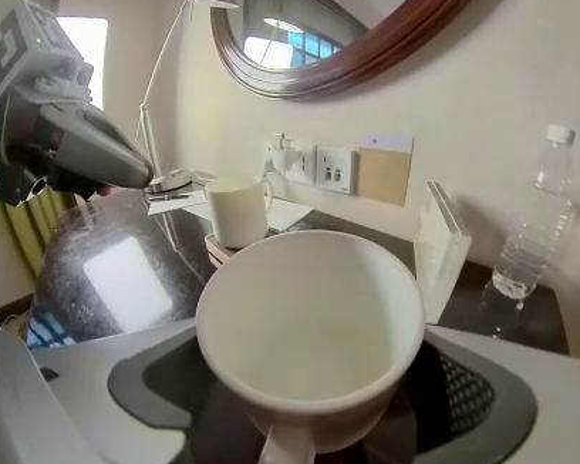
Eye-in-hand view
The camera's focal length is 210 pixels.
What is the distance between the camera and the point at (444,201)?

It's about 21.0 cm away.

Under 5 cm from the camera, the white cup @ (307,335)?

no

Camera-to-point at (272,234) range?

It's about 35.1 cm away.

